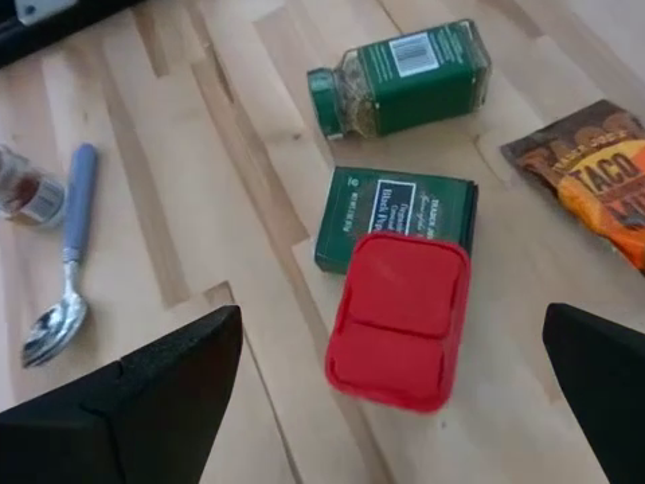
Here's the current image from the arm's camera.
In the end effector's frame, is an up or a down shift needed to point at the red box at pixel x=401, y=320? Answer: Down.
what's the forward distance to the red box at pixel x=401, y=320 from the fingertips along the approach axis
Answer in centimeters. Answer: 4.6 centimeters.
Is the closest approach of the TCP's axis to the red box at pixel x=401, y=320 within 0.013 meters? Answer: no
